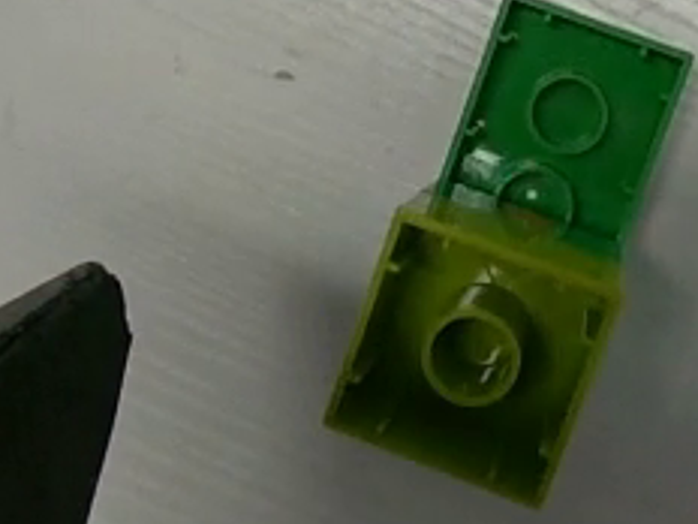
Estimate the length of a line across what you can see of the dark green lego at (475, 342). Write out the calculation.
Real size ≈ 3.1 cm
Opposite edges: (368, 300), (586, 387)
Apparent size = √((586 − 368)² + (387 − 300)²) = 235 px
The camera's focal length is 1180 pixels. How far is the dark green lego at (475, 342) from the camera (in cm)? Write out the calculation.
Distance = focal length × real size ÷ apparent size = 1180 × 3.1 ÷ 235 = 15.6 cm
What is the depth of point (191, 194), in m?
0.211
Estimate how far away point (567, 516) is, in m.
0.208
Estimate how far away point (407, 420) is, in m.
0.159
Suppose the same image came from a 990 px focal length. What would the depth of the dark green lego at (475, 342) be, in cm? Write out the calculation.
Distance = focal length × real size ÷ apparent size = 990 × 3.1 ÷ 235 = 13.1 cm
